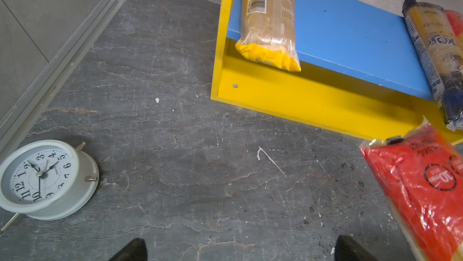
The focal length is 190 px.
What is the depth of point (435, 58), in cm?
31.0
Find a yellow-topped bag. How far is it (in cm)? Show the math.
Location: (266, 44)
Edge pixels: (241, 23), (294, 23)
Apparent span = 294 - 241 = 53 px
Physical span ~ 6.4 cm
Depth = focal length * physical span / apparent span = 190 * 6.4 / 53 = 22.9 cm
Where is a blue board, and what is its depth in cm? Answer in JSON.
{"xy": [353, 38], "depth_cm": 31.8}
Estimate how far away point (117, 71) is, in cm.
35.8
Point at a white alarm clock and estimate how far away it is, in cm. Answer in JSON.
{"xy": [45, 182], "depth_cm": 22.5}
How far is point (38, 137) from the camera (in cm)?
28.1
